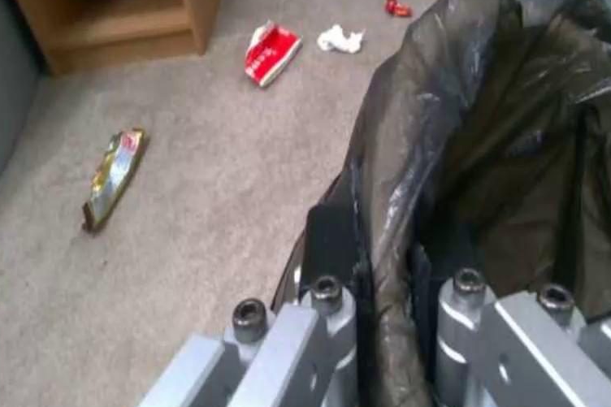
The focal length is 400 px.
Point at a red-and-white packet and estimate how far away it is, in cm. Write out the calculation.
Location: (271, 52)
Edges: (248, 76), (286, 29)
Size in pixels = √((286 - 248)² + (76 - 29)²) = 60 px
True size ≈ 14.9 cm
Distance from the camera = focal length · true size / size in pixels = 400 · 14.9 / 60 = 99.3 cm
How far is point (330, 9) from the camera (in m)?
1.113
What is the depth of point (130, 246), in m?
0.684
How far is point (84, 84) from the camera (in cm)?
100.1
